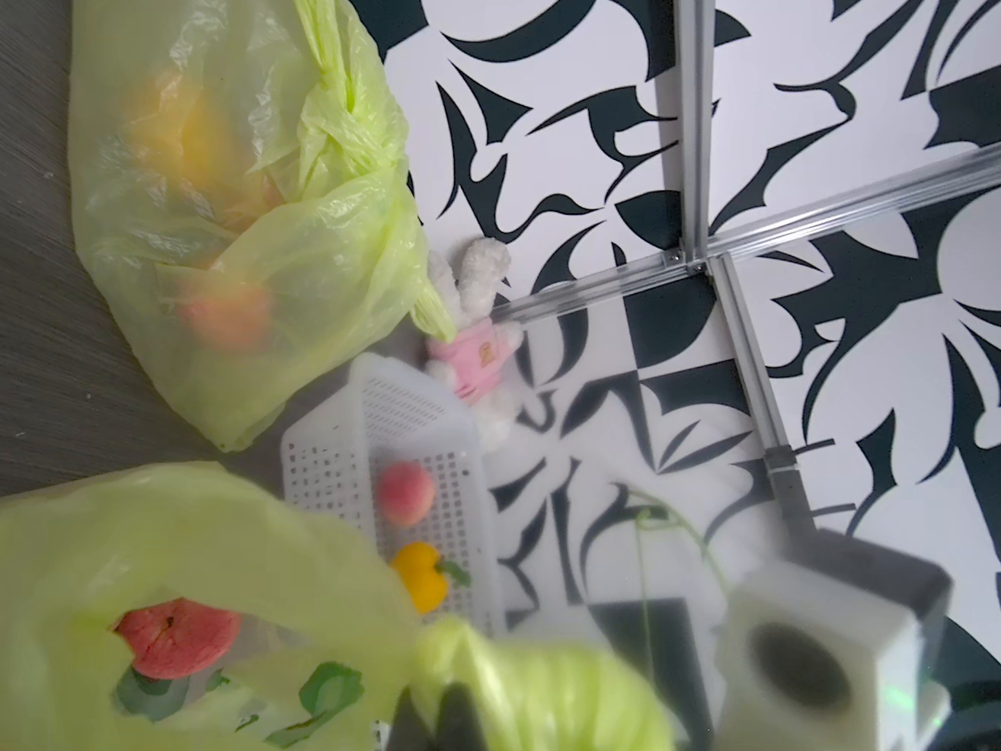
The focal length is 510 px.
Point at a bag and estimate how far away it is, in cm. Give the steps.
Location: (252, 243)
Opposite edges: (76, 238), (405, 159)
Span in the image = √((405 − 76)² + (238 − 159)²) = 338 px
True span ≈ 19.8 cm
Distance from the camera = focal length × true span / span in the image = 510 × 19.8 / 338 = 29.9 cm
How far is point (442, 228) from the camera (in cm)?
74.0
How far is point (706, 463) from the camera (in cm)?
74.5
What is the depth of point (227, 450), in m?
0.353
